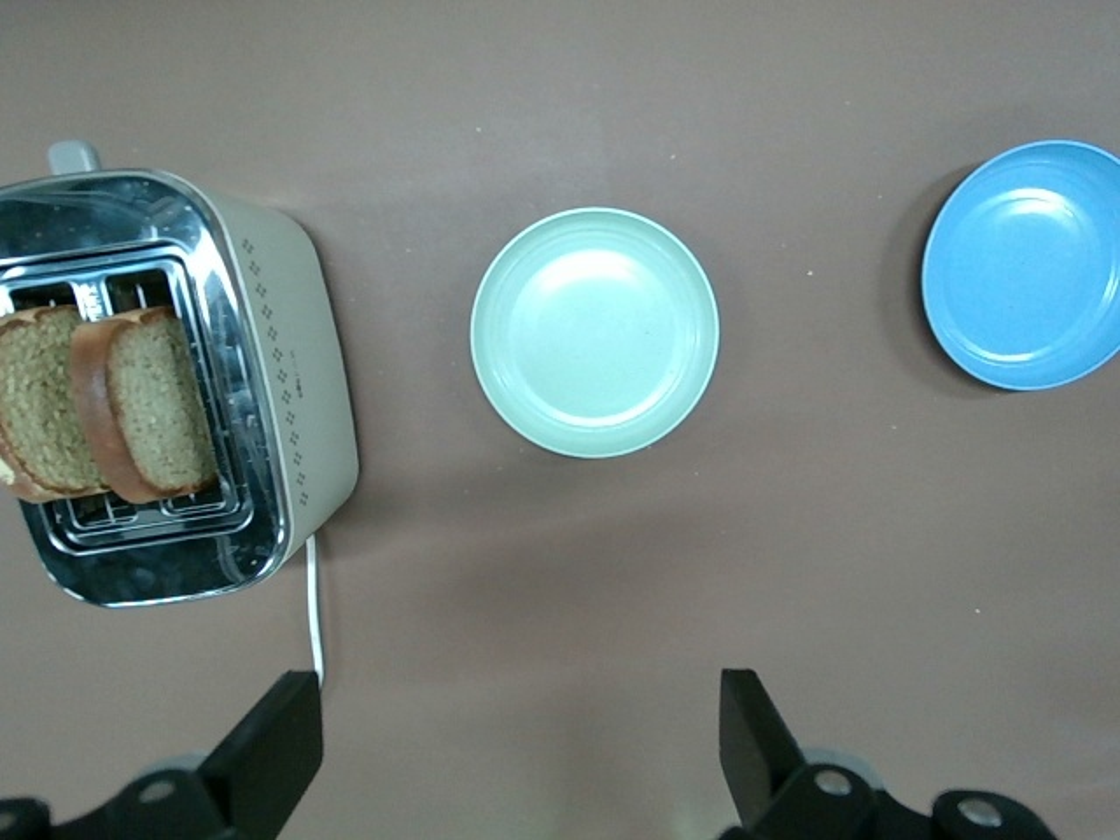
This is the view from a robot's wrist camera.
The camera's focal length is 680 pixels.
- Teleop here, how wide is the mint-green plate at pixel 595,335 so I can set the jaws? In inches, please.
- ~7.8 in
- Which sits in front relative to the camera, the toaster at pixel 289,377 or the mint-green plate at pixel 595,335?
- the toaster
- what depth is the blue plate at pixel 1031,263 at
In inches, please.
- ~21.9 in
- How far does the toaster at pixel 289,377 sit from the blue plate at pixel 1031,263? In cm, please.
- ~58.4 cm
